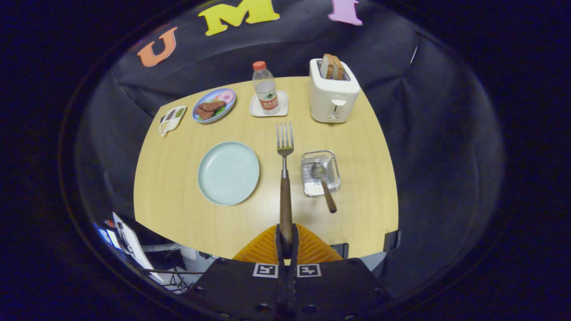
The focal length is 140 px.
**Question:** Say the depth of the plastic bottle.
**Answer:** The depth at the plastic bottle is 314 mm.

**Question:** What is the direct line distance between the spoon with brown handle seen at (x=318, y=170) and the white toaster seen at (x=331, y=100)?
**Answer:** Going straight from the spoon with brown handle seen at (x=318, y=170) to the white toaster seen at (x=331, y=100) covers 219 mm.

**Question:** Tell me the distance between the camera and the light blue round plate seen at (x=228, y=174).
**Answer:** The depth at the light blue round plate seen at (x=228, y=174) is 399 mm.

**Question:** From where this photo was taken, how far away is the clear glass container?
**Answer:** The range from the camera to the clear glass container is 367 mm.

